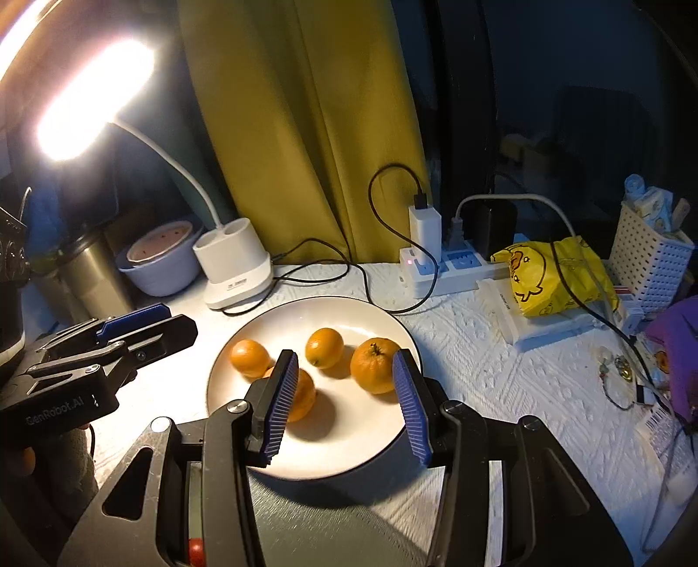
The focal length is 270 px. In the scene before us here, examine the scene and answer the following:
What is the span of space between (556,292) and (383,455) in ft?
0.647

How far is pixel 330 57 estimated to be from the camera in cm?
19.4

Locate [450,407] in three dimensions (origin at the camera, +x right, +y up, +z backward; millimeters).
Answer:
(34, -39, -76)

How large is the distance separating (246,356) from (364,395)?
0.105m

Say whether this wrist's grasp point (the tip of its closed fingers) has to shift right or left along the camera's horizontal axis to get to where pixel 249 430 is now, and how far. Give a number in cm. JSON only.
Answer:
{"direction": "left", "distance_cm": 3.1}

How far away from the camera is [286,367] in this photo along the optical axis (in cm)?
10.3

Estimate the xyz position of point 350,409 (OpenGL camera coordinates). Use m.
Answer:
(0.004, -0.096, -0.193)

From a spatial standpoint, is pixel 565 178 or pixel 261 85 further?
pixel 565 178

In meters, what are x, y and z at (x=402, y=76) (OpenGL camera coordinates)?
(0.052, 0.188, -0.184)

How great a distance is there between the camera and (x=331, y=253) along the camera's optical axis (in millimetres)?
383

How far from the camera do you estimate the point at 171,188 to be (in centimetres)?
37.9

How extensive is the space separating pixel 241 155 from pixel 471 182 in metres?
0.296

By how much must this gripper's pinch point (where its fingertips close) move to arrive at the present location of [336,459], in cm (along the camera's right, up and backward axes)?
(-0.7, -8.2, -2.6)

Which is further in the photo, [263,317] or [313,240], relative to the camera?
[313,240]

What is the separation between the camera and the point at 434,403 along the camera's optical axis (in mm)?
79

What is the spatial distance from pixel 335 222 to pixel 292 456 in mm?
272

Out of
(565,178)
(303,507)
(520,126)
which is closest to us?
(303,507)

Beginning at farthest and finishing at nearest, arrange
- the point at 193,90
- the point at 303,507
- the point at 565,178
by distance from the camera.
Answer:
the point at 565,178
the point at 193,90
the point at 303,507

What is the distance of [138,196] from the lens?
1.224 ft

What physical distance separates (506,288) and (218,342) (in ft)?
1.053

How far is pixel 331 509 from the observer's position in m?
0.132

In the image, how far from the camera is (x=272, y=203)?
1.087ft

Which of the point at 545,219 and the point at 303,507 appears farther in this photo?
the point at 545,219

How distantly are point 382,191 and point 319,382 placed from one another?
21.3 centimetres

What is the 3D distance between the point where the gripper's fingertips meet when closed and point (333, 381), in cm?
9.8

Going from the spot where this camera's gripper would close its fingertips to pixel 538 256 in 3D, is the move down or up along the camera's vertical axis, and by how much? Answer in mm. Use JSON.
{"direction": "up", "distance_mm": 63}

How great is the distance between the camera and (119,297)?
0.898ft
